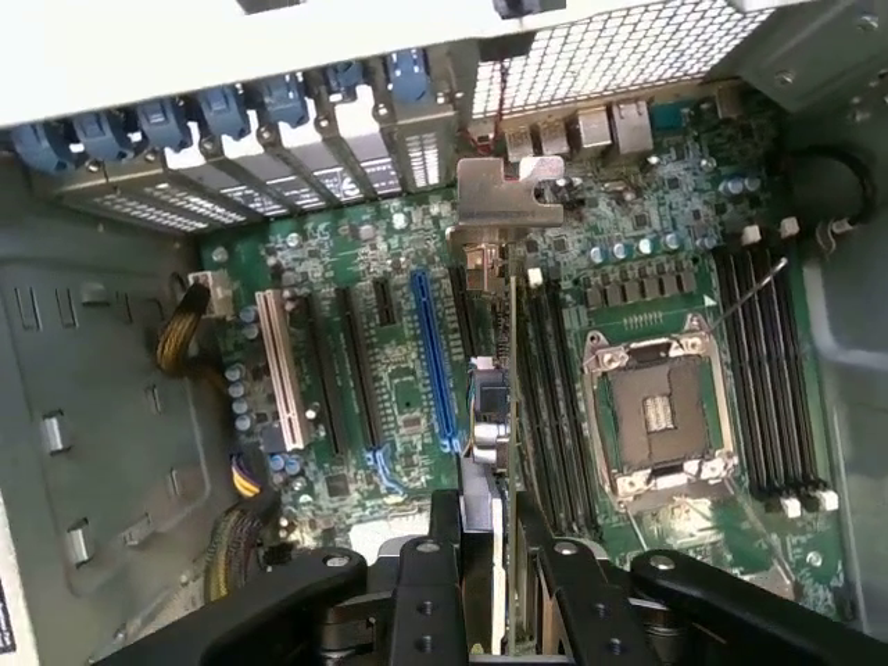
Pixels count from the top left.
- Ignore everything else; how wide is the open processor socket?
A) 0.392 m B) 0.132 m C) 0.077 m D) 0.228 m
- C
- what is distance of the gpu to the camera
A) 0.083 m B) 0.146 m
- B
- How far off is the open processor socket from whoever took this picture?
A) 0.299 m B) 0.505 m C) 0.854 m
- A
